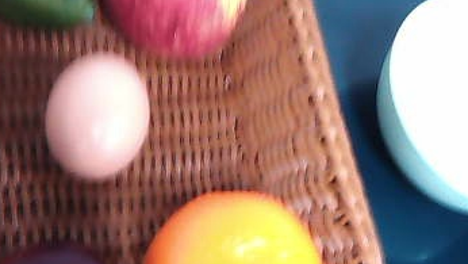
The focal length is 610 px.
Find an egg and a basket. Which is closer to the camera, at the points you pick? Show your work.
Egg: at (96, 118), depth ≈ 26.6 cm
Basket: at (246, 118), depth ≈ 33.6 cm
Compare the depths: 26.6 < 33.6
Closer to the camera: egg
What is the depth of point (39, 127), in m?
0.295
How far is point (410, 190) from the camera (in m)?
0.390
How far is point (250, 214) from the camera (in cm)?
26.3
